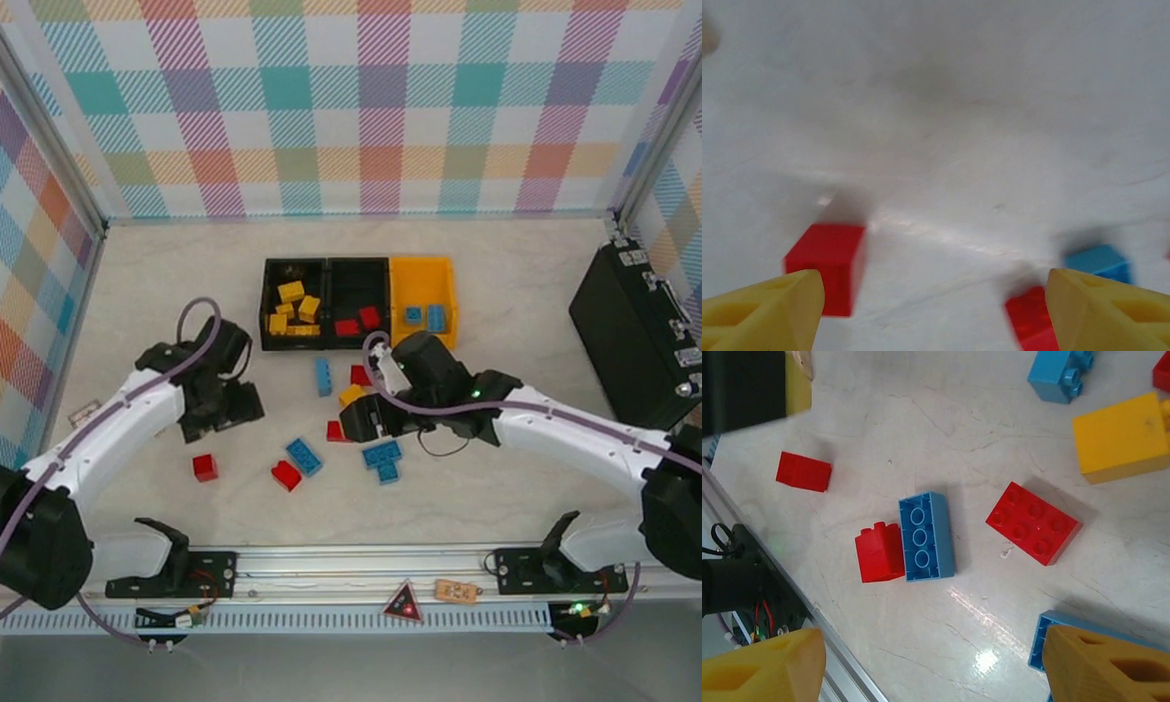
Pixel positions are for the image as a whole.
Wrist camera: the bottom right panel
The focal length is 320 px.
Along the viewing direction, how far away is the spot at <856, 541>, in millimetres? 259 mm
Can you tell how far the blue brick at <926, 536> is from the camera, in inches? 9.1 in
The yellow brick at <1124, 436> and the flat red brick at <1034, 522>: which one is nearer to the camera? the yellow brick
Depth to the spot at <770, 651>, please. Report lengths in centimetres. 7.4 cm
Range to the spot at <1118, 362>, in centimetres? 18.8 cm
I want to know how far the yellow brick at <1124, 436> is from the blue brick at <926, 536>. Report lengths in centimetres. 13.5 cm
